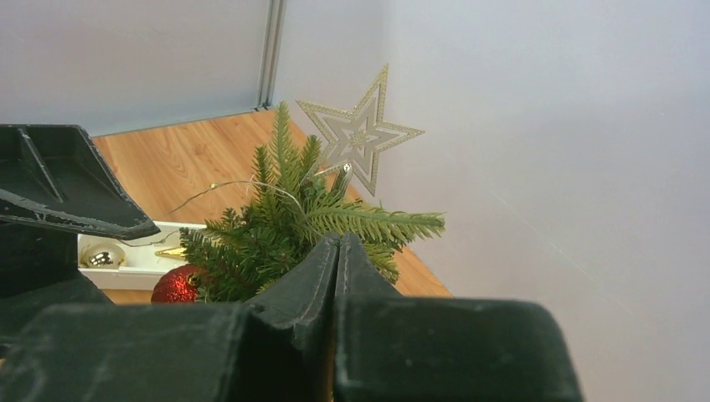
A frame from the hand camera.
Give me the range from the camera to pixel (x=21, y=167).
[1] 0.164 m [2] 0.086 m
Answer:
[1]
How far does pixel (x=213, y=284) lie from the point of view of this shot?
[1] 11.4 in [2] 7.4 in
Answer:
[1]
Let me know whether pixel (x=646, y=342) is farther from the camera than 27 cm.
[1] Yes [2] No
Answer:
[1]
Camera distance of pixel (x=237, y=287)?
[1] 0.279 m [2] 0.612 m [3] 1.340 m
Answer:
[1]
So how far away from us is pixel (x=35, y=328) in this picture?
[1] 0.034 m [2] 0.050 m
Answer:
[1]
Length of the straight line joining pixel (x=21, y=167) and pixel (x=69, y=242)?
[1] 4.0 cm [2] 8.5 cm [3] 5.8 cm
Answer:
[3]
